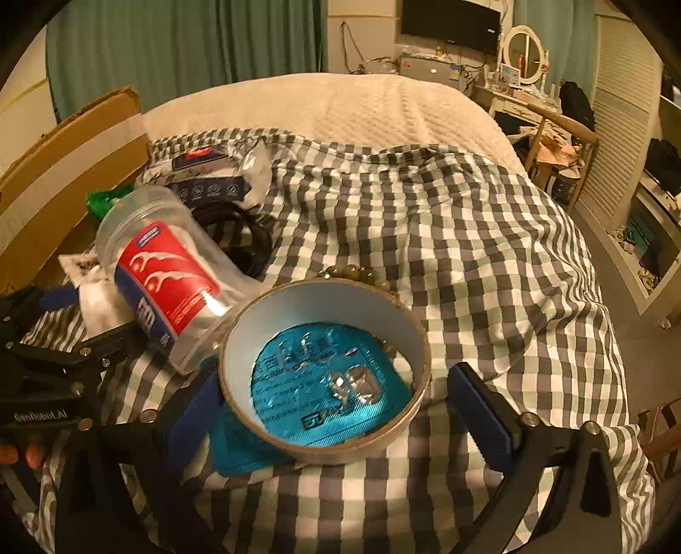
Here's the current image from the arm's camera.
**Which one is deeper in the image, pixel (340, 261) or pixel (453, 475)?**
Pixel (340, 261)

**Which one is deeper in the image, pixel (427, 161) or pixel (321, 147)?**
Pixel (321, 147)

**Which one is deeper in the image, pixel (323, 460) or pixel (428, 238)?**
Pixel (428, 238)

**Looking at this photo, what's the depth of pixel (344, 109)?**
11.2 inches

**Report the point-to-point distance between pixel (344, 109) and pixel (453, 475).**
14.7 inches

